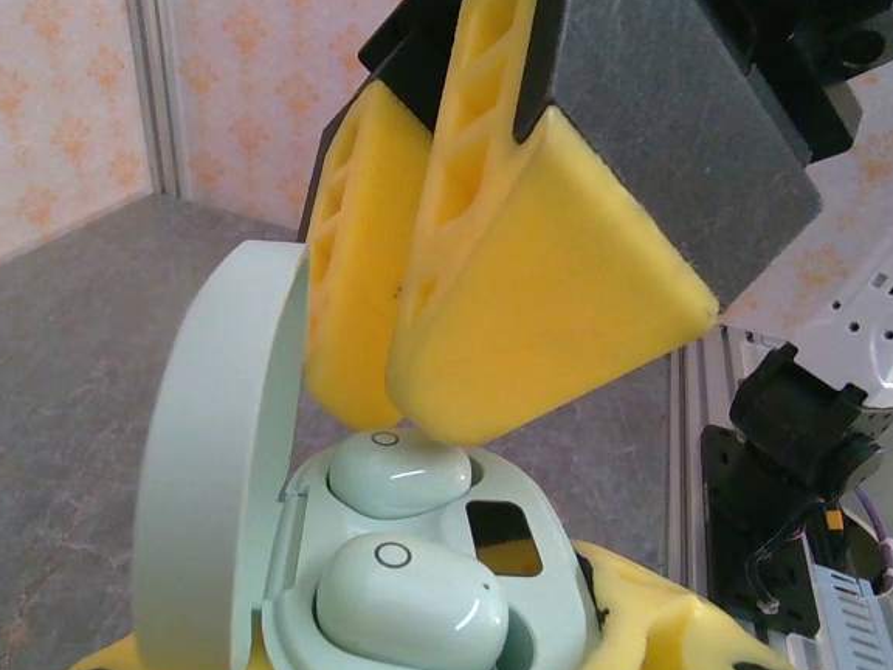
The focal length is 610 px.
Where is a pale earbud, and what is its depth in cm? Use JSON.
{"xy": [402, 599], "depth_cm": 6.1}
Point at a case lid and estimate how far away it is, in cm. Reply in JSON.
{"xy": [216, 462], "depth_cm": 5.3}
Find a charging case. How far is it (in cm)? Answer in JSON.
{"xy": [237, 540], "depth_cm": 5.2}
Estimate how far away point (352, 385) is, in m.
0.100
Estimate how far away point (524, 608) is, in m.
0.068
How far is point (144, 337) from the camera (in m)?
0.581
